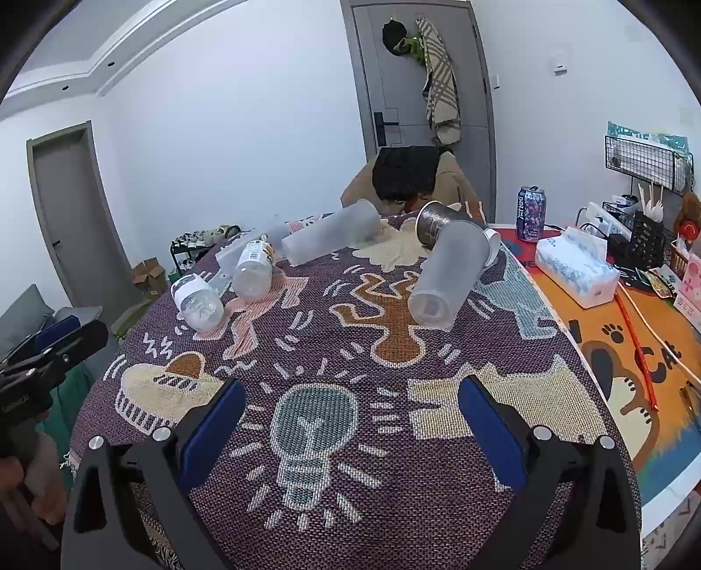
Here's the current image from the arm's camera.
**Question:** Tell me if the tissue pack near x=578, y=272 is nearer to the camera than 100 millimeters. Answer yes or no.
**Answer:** no

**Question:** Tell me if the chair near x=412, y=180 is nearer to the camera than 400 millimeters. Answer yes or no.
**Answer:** no

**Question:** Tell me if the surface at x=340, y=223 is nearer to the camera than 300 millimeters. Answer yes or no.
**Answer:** no

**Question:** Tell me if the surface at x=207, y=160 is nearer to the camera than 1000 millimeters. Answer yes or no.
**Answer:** no

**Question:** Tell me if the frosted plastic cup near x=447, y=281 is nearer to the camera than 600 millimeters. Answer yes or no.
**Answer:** yes

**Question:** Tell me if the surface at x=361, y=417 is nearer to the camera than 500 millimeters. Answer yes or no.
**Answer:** yes

